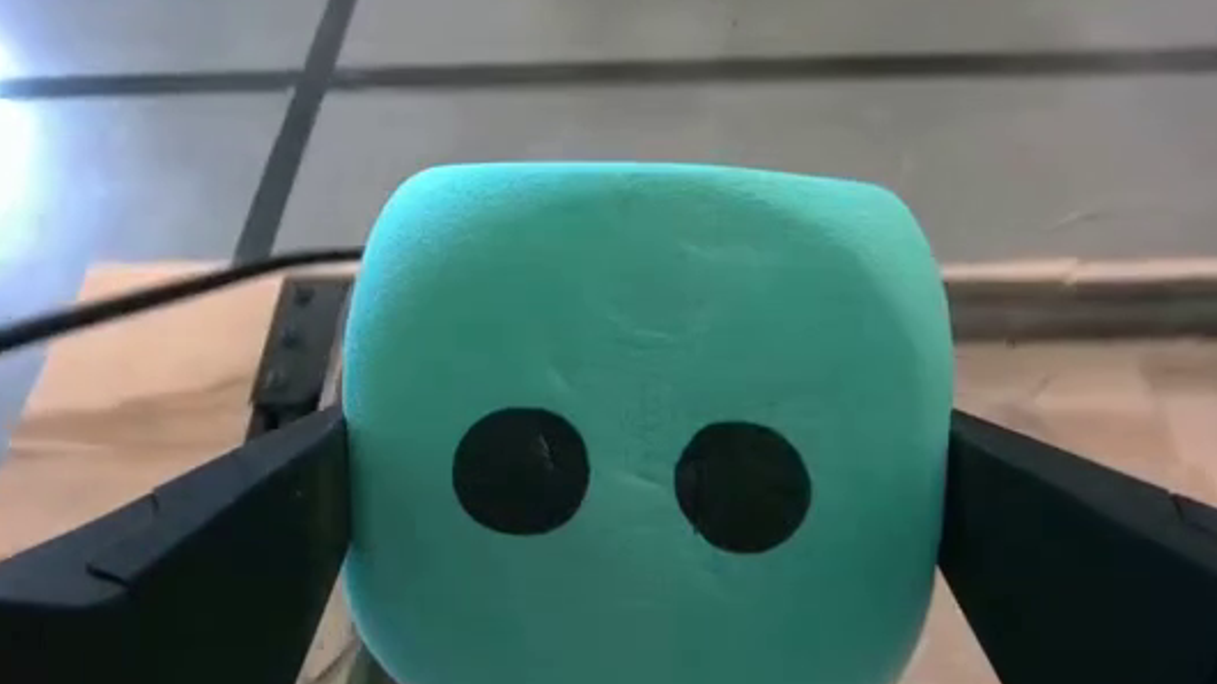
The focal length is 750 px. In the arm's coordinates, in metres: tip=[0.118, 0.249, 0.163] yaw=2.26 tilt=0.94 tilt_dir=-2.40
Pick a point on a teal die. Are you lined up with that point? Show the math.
Teal die: pixel (646, 418)
Where the gripper would land, going straight down: (637, 427)
Error right in the picture ≈ 0.001 m
Error up in the picture ≈ -0.007 m
Picture right, in the arm's axes = (cos(yaw), sin(yaw)) = (cos(2.26), sin(2.26)) = (-0.636, 0.772)
Picture up, in the arm's axes = (-sin(yaw), cos(yaw)) = (-0.772, -0.636)
Move = error right × picture right + error up × picture up = 0.001 × (-0.636, 0.772) + (-0.007) × (-0.772, -0.636) = (0.005, 0.005) m
Goal = tip + move = (0.118, 0.249) + (0.005, 0.005) = (0.123, 0.254) m
Length of the move = √(0.005² + 0.005²) = 0.007 m
Lined up (within 0.02 m)? 0.007 < 0.02, so yes
